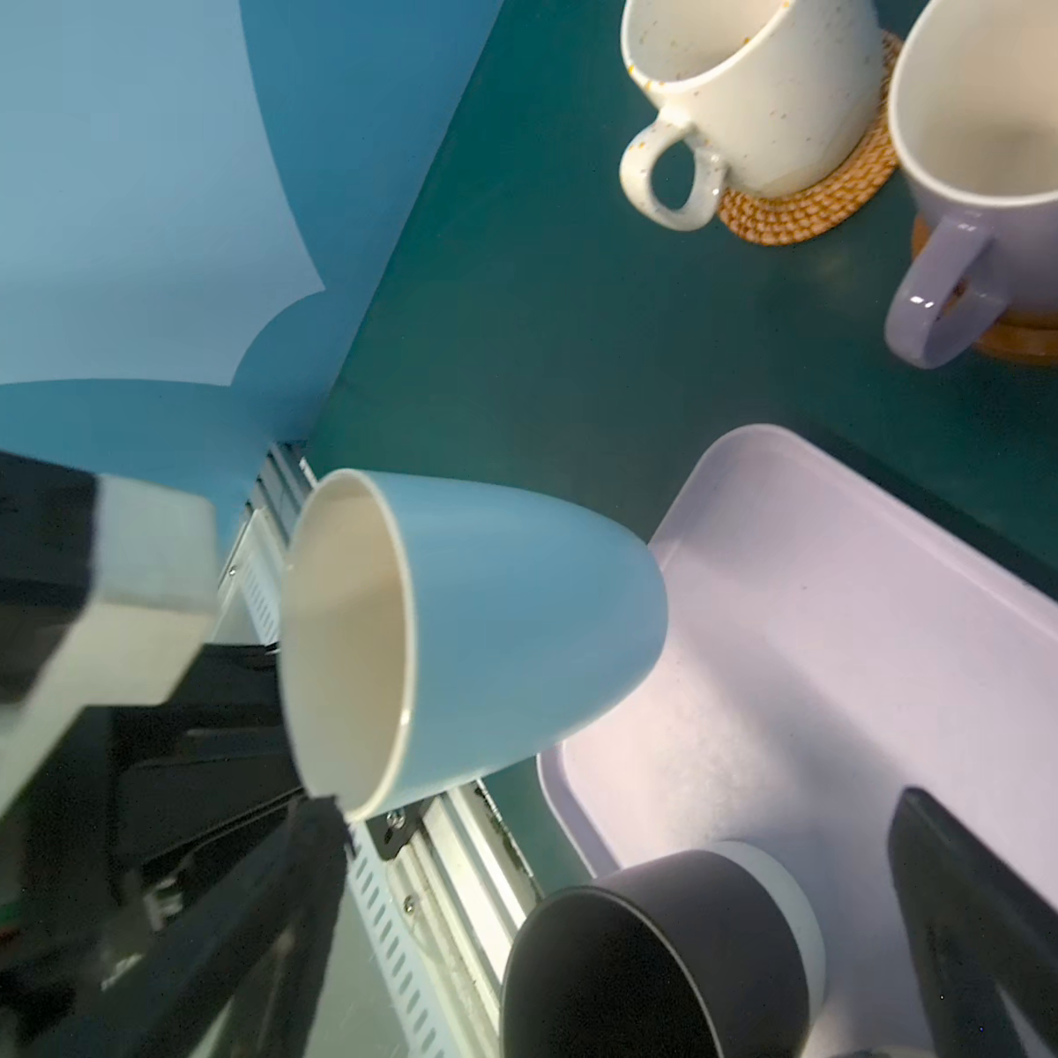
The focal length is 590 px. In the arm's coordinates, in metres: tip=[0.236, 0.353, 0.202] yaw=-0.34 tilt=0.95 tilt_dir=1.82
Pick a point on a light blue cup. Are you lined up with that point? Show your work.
Light blue cup: pixel (485, 631)
Spot straight below the gripper: (879, 730)
Gap right in the image ≈ -0.046 m
Gap up in the image ≈ 0.030 m
Image right, in the arm's axes = (cos(yaw), sin(yaw)) = (cos(-0.34), sin(-0.34)) = (0.943, -0.333)
Image up, in the arm's axes = (-sin(yaw), cos(yaw)) = (0.333, 0.943)
Move = gap right × image right + gap up × image up = -0.046 × (0.943, -0.333) + 0.030 × (0.333, 0.943) = (-0.033, 0.044) m
New position = tip + move = (0.236, 0.353) + (-0.033, 0.044) = (0.203, 0.397) m
Distance to move = √((-0.033)² + 0.044²) = 0.055 m
Lined up (within 0.02 m)? 0.055 ≥ 0.02, so no
